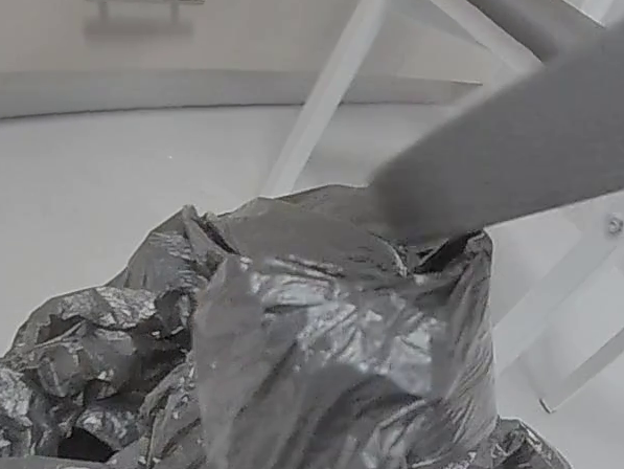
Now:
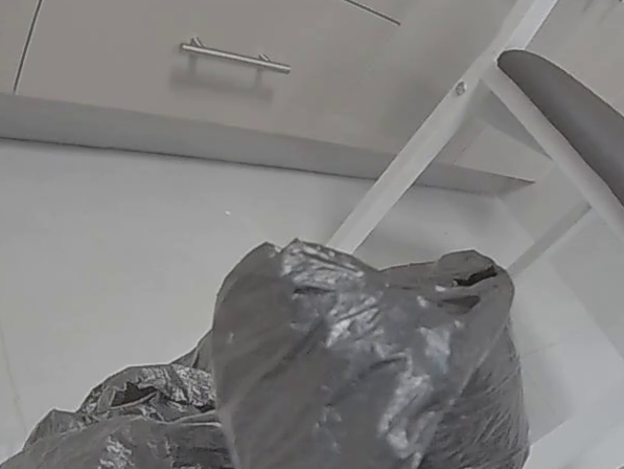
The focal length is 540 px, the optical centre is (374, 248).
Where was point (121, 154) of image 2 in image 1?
[53, 118]
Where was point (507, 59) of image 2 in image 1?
out of view
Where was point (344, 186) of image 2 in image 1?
[279, 114]
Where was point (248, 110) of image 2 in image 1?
[170, 49]
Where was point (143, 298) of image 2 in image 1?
[95, 253]
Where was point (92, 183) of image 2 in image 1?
[27, 152]
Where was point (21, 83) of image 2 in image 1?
out of view
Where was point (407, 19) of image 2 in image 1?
out of view
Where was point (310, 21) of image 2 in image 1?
out of view
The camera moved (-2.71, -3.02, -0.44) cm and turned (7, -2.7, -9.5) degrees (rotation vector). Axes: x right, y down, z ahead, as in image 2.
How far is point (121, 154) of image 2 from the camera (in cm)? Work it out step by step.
Same point in image 1: (53, 118)
Lens distortion: too large to triangulate
Estimated depth ≈ 71.4 cm
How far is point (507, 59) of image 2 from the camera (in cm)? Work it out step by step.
Same point in image 1: out of view, so can't triangulate
Estimated depth ≈ 51.1 cm
